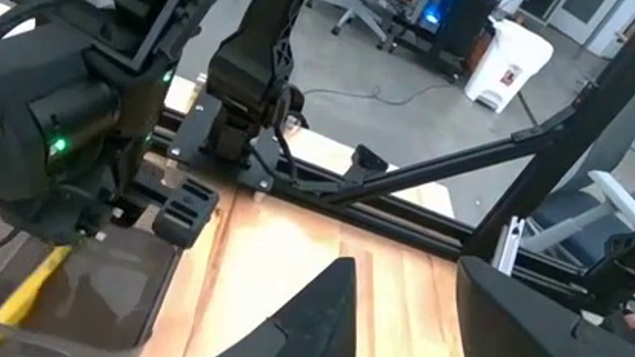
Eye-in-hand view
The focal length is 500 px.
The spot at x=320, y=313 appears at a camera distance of 77 mm.
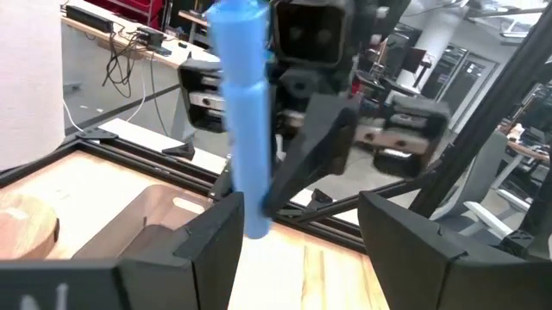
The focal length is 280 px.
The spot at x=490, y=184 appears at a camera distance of 1589 mm.
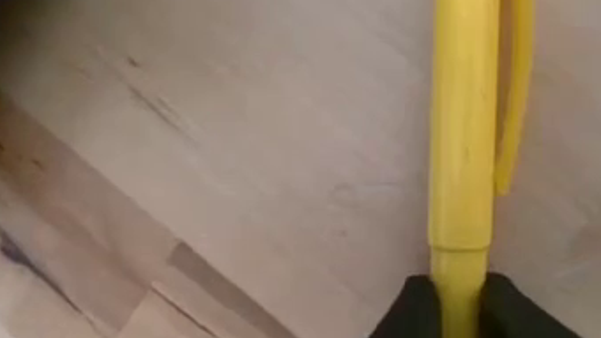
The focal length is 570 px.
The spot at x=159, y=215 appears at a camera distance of 122 mm.
